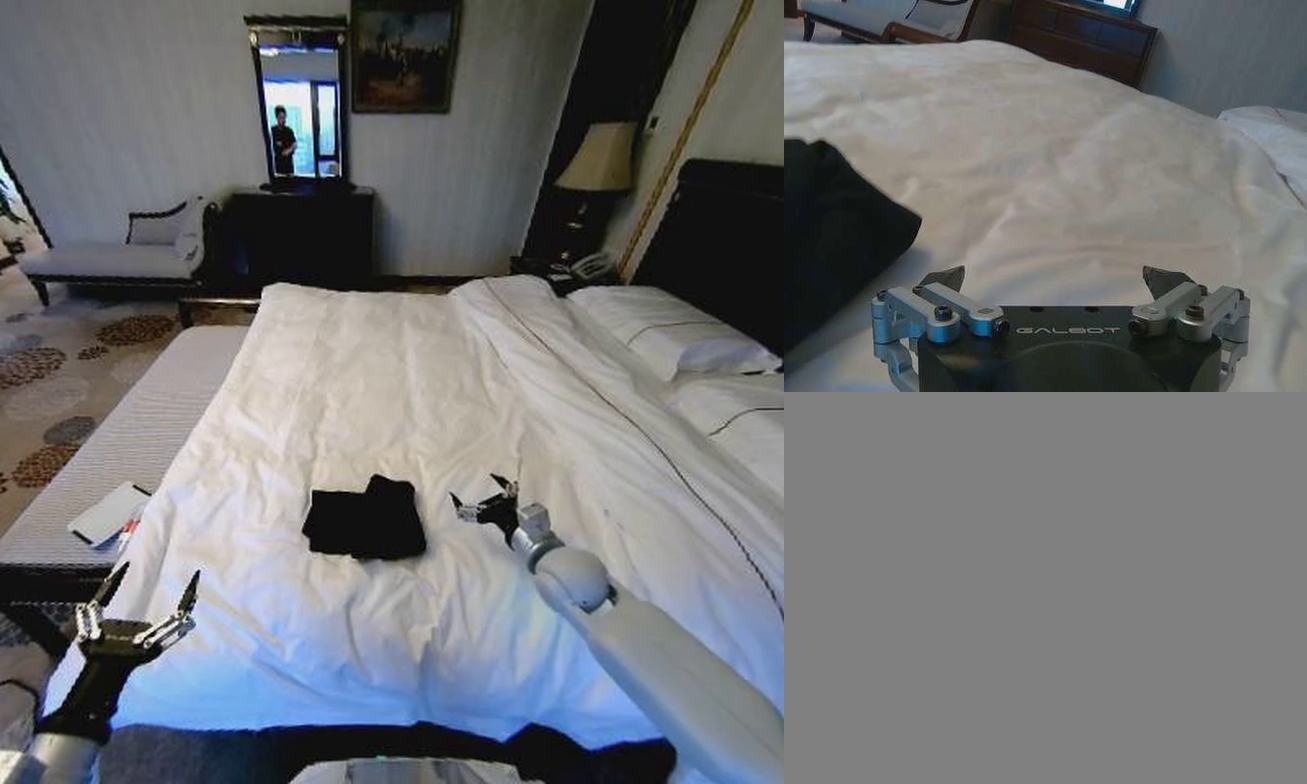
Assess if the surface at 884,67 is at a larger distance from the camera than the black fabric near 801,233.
Yes.
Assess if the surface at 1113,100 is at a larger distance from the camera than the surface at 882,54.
Yes.
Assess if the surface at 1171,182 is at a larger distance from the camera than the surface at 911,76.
No.
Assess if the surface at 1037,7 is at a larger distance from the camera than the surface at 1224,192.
Yes.
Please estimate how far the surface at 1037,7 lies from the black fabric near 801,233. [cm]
roughly 304 centimetres
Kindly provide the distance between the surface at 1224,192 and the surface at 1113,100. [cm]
Close to 53 centimetres.
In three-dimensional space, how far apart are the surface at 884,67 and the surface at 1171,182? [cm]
I'd say 57 centimetres.
